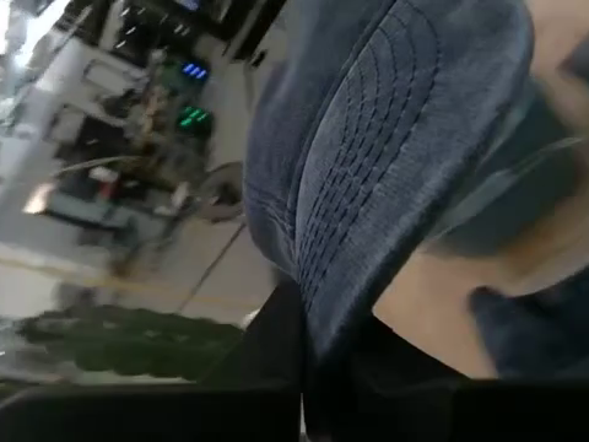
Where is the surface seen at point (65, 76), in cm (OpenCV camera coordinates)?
(-264.6, -166.8, 438.4)

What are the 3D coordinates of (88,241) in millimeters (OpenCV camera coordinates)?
(-2529, 249, 4686)

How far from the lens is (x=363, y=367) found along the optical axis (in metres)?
0.063

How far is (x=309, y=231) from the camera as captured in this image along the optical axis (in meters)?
0.098

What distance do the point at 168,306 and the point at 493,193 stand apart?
4.429 m

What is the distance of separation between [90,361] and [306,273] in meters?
0.310

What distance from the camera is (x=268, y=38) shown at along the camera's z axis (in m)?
1.163

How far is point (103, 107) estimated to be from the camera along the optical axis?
179.34 inches

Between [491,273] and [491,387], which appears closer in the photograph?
[491,387]

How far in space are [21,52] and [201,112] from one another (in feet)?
6.859

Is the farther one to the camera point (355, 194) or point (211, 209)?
point (211, 209)

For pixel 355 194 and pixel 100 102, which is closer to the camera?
pixel 355 194

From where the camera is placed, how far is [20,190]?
4344 mm

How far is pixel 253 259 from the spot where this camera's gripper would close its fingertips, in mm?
2922

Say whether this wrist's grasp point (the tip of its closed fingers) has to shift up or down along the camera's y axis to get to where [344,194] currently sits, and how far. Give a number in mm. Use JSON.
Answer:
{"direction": "up", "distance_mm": 26}

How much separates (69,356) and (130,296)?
5166 mm

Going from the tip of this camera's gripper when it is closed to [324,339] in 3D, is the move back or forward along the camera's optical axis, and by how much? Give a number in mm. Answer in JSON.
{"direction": "back", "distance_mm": 27}

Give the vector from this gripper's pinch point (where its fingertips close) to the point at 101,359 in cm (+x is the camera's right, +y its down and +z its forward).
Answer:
(-16.8, 9.9, 21.8)

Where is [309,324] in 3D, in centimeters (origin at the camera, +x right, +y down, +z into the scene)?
(0.3, 2.3, 8.7)

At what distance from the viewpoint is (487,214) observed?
34.6cm

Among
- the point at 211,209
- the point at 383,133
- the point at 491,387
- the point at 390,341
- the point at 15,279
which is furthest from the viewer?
the point at 15,279

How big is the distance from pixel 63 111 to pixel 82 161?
0.607m

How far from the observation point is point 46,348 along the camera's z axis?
31.8 centimetres

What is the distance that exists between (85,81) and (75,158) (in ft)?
2.982

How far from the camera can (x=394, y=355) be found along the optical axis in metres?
0.066

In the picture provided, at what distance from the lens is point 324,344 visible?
82 mm

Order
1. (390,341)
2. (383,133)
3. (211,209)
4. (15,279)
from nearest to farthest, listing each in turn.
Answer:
(390,341) < (383,133) < (211,209) < (15,279)
